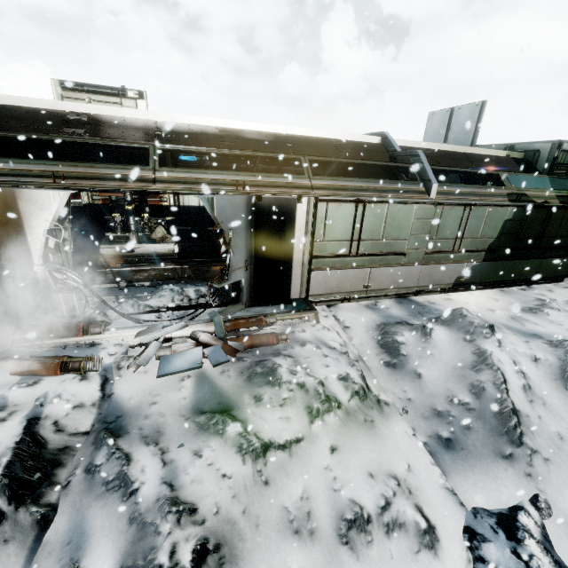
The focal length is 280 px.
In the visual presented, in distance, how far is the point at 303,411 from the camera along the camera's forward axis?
438cm

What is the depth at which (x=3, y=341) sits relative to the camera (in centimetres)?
521

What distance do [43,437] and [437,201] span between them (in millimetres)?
9509

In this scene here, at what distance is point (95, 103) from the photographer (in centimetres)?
929

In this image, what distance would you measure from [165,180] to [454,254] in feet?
27.5

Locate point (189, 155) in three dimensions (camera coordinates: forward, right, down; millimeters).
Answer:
(11414, -3799, -5154)

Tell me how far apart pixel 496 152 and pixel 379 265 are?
857 centimetres

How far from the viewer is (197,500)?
328cm

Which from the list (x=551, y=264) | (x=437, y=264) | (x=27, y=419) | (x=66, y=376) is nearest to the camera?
(x=27, y=419)

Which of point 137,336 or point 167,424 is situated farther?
point 137,336

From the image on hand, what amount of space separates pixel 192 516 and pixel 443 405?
14.8 feet

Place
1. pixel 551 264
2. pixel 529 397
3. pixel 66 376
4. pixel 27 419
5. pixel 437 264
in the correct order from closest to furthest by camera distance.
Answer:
pixel 27 419, pixel 66 376, pixel 529 397, pixel 437 264, pixel 551 264

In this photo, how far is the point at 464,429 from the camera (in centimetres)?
490

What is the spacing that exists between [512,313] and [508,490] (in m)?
5.70

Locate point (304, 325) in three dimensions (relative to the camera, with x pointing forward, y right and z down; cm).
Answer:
(692, 51, 101)

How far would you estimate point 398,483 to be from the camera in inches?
156

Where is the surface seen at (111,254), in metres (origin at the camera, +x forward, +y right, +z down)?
(11.54, -7.01, -1.21)

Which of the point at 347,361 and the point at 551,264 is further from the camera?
the point at 551,264

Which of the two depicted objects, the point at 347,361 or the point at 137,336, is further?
the point at 137,336

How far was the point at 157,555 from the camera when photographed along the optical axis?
271 centimetres

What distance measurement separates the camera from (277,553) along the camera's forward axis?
3.23 meters

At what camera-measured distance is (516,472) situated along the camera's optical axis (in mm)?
4391

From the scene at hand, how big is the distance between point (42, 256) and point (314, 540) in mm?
6647
